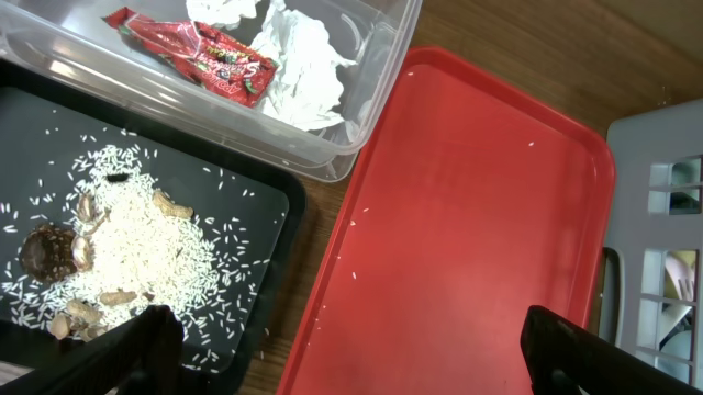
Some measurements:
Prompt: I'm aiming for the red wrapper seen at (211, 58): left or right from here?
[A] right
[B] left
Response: B

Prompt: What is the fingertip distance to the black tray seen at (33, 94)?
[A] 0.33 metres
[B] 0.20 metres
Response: A

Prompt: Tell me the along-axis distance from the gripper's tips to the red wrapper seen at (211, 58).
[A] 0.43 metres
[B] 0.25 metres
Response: B

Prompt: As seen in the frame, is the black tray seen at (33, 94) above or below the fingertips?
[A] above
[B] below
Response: A

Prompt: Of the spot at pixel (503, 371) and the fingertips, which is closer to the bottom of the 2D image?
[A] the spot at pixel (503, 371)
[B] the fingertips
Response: A

